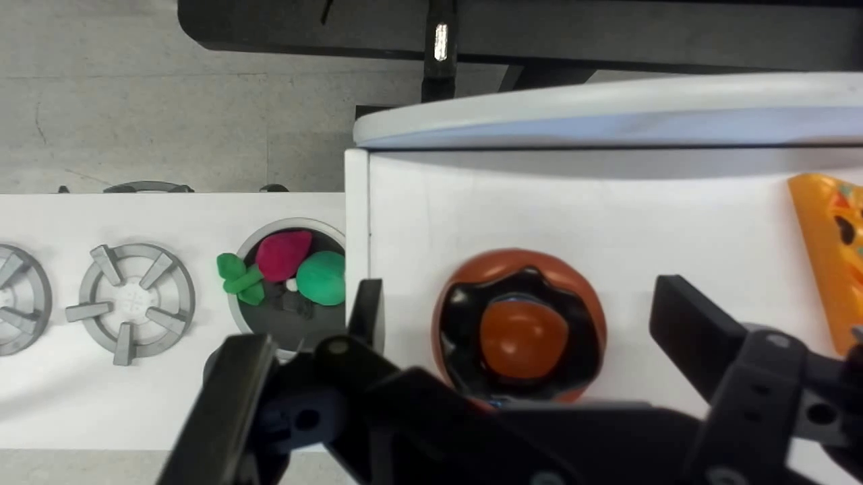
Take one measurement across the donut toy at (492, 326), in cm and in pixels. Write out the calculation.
Real size ≈ 5.8 cm
Edges: (432, 330), (604, 321)
Size in pixels = sqrt((604 - 432)^2 + (330 - 321)^2) = 172 px
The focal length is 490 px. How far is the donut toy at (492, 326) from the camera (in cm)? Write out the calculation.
Depth = focal length * real size / size in pixels = 490 * 5.8 / 172 = 16.5 cm
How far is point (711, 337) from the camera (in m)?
0.128
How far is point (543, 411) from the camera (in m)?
0.096
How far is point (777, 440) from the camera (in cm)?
7.8
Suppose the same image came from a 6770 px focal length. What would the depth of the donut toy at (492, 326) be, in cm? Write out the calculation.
Depth = focal length * real size / size in pixels = 6770 * 5.8 / 172 = 228.3 cm
